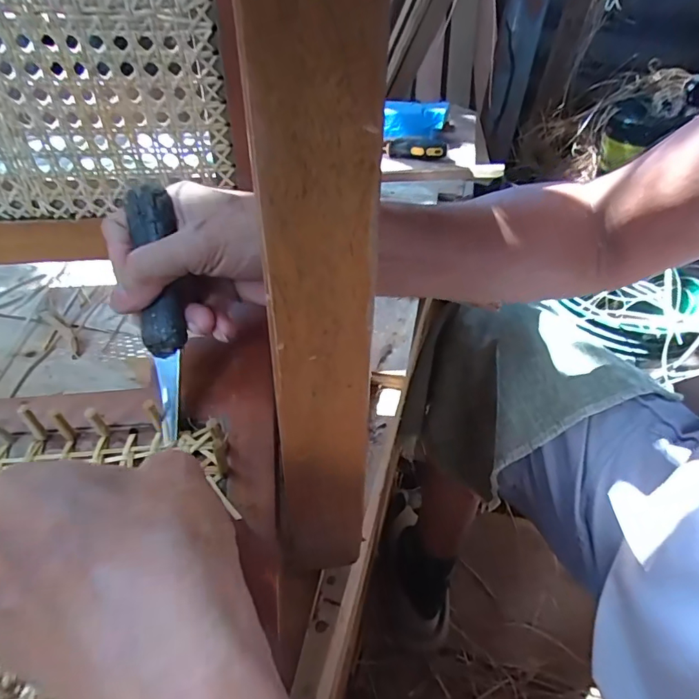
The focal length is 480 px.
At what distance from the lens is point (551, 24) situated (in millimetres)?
2256

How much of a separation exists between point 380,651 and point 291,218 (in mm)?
738

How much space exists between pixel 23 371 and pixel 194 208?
254mm

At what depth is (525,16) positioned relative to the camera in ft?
4.00

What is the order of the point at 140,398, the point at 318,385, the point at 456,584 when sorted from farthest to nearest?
the point at 456,584 → the point at 140,398 → the point at 318,385

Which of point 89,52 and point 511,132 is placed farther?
point 511,132

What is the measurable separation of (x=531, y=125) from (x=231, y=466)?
259.5cm

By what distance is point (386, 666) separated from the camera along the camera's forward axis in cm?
68.5

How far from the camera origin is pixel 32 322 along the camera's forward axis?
444mm

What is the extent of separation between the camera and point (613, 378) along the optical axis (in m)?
0.49

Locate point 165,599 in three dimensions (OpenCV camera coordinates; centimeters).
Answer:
(-4.3, 5.9, 11.3)

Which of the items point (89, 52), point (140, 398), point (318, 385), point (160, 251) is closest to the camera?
point (318, 385)

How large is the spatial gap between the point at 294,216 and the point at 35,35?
1.003ft

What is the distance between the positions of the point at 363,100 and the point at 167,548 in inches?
4.88

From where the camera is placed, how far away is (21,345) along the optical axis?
420mm

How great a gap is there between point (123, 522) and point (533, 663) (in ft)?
2.55

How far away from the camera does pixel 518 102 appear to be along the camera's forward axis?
1.40 m

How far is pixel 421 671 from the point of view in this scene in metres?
0.68

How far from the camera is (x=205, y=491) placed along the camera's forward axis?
0.16m

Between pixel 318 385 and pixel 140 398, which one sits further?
pixel 140 398

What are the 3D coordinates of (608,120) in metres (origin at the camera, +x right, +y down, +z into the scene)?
(1.157, -1.024, 2.142)

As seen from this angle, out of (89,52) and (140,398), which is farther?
(89,52)

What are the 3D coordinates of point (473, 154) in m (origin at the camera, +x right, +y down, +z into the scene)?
(0.225, -0.354, 0.873)
